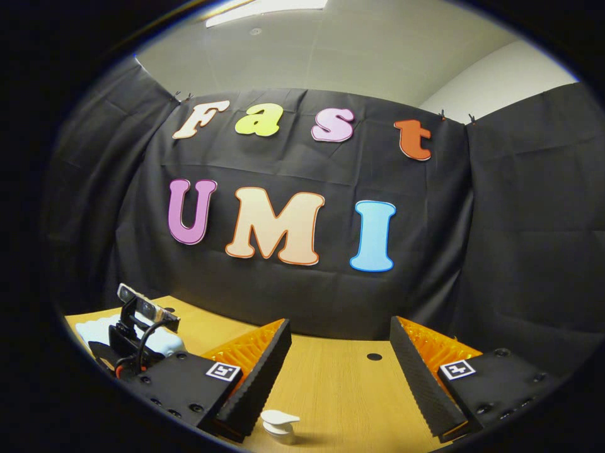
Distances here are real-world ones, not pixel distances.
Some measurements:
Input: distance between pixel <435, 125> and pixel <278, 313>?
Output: roughly 139.0 cm
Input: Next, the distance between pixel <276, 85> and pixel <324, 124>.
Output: roughly 228.5 cm
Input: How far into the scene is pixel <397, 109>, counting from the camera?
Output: roughly 88.5 cm
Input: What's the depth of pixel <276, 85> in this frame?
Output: roughly 224.6 cm
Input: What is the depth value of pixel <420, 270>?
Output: roughly 74.3 cm
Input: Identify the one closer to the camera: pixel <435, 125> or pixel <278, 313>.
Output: pixel <278, 313>
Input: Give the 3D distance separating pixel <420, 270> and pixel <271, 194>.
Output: roughly 73.5 cm
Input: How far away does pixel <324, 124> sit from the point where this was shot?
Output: roughly 88.9 cm
